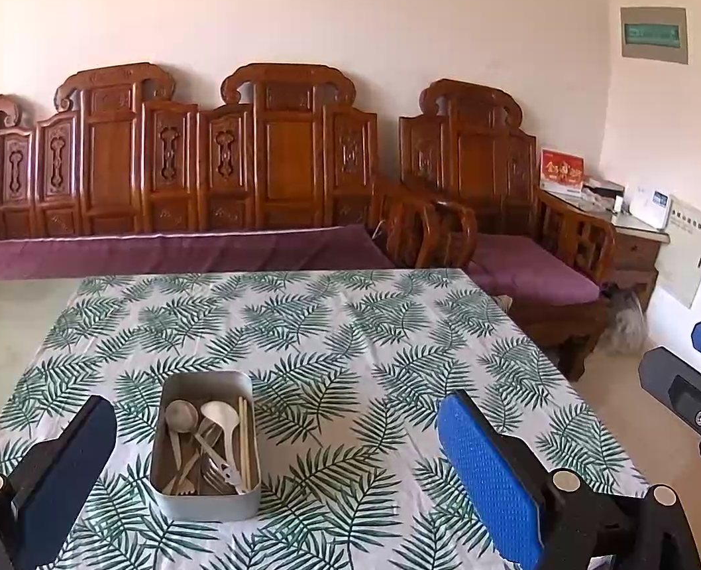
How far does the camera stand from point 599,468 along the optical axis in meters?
0.490

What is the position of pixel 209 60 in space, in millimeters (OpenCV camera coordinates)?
(-519, -886, 1350)

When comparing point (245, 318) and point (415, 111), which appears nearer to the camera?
point (245, 318)

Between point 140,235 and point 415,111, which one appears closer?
point 140,235

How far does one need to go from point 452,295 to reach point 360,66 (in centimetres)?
107.8

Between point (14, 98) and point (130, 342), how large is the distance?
1449 millimetres

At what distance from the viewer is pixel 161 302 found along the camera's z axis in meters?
0.777

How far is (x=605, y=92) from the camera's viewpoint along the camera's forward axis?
5.763ft

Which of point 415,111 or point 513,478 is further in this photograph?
point 415,111

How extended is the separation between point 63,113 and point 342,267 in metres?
1.269

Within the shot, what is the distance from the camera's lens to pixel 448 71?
157.5cm

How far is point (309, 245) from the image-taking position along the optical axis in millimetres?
1403

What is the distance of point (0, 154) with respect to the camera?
1.184m

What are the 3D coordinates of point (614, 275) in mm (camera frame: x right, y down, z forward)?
(1139, -40, 1477)

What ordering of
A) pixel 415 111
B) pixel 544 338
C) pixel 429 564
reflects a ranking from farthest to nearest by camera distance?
pixel 415 111
pixel 544 338
pixel 429 564

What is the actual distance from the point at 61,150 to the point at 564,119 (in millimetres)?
2329

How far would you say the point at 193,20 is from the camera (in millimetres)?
1264

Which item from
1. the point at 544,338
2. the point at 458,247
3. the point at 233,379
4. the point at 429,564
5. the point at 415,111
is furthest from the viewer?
the point at 415,111

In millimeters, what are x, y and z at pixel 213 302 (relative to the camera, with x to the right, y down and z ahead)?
(-281, 36, 806)

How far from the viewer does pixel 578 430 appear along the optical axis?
0.564 m

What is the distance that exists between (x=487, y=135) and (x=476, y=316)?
3.705ft

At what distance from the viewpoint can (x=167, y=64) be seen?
1.313 m

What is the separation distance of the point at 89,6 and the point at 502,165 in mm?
1901
